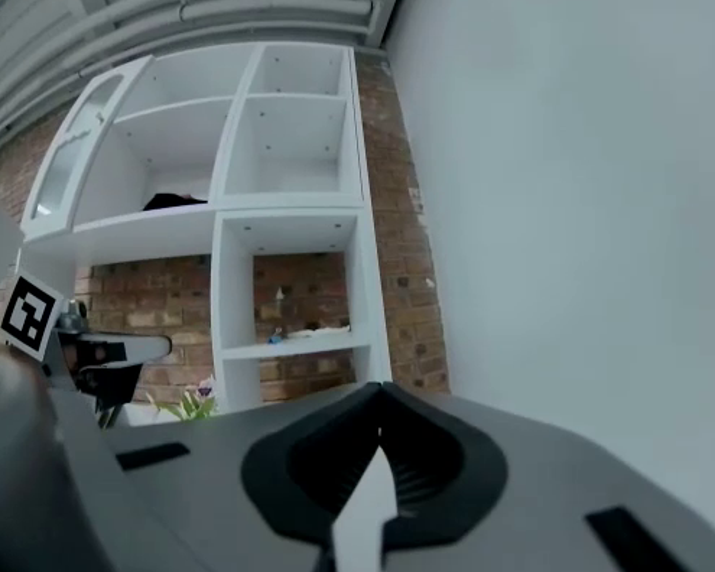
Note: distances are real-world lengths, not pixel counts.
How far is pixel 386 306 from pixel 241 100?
70.8cm

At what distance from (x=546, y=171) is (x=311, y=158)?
0.662 meters

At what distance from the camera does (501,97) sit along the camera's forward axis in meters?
0.344

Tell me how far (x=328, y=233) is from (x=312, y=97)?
1.159 feet

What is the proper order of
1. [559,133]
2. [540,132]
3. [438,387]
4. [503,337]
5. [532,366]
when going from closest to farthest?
1. [559,133]
2. [540,132]
3. [532,366]
4. [503,337]
5. [438,387]

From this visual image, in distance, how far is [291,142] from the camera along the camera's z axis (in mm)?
577

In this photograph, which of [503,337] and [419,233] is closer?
[503,337]

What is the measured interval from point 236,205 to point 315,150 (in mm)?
391

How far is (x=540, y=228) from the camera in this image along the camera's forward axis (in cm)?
33.5

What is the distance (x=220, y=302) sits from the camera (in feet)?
1.130

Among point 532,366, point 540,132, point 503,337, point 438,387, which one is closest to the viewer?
point 540,132

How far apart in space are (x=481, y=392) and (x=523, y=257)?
1.283 feet

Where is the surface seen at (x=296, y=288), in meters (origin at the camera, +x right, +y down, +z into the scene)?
(-0.186, 0.007, 0.663)

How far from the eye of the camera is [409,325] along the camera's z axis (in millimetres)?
708

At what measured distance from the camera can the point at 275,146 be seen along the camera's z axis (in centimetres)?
58.7

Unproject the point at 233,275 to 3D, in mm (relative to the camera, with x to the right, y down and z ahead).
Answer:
(-252, -20, 418)

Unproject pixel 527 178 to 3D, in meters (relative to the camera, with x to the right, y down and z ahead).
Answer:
(0.347, -0.221, 0.341)

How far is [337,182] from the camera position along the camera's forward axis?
66.4 centimetres

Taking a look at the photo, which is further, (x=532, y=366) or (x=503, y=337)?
(x=503, y=337)

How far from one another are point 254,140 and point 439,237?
0.653m

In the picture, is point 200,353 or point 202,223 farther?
point 200,353

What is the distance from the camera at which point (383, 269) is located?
2.371 feet

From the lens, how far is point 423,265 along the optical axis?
75.2 centimetres
